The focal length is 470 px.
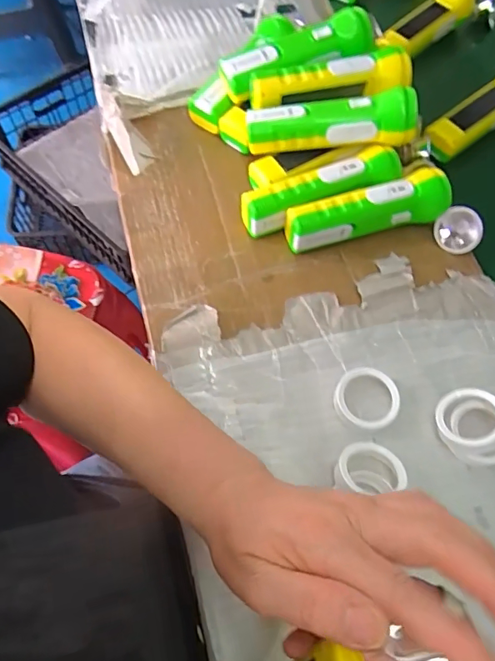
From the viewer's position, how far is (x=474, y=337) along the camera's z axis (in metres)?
0.415

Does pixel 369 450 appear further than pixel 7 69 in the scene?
No

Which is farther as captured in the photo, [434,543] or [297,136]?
[297,136]

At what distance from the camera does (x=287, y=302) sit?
43.7cm

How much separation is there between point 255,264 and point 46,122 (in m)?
1.079

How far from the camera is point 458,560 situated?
0.620 feet

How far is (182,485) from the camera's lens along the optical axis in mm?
267

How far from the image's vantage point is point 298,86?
1.496 feet

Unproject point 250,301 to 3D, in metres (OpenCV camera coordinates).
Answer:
(0.003, -0.026, 0.438)

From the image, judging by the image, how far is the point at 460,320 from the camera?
42.2cm

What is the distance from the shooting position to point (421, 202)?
1.435 feet

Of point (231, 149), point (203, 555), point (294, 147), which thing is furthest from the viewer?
point (231, 149)

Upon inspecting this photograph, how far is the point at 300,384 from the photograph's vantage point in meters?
0.398

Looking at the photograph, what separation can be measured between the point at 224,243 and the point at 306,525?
1.015 feet

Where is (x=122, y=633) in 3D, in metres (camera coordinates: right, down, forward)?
(-0.058, 0.141, 0.212)

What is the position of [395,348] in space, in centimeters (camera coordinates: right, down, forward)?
(13.3, 1.6, 41.5)

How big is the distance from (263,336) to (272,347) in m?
0.013

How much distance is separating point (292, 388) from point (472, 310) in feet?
0.606

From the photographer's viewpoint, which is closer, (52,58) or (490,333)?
(490,333)

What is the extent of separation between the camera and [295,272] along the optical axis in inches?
17.81

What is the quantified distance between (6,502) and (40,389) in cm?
9.9

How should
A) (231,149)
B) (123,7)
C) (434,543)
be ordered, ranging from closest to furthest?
(434,543) < (231,149) < (123,7)

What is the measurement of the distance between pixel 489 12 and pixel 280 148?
0.365 metres
